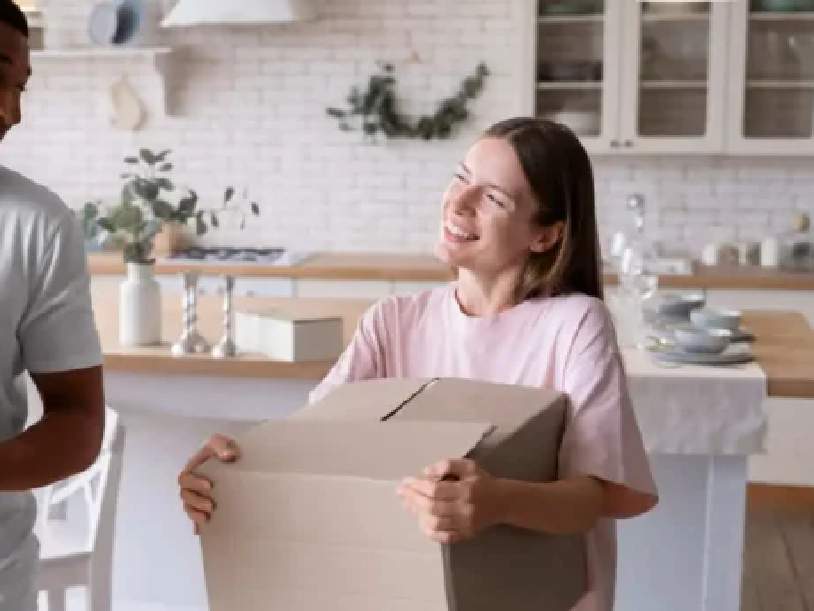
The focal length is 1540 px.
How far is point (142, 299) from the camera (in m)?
3.625
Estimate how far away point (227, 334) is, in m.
3.488
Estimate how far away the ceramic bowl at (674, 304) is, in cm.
388.9
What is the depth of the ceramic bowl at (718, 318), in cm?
360.9
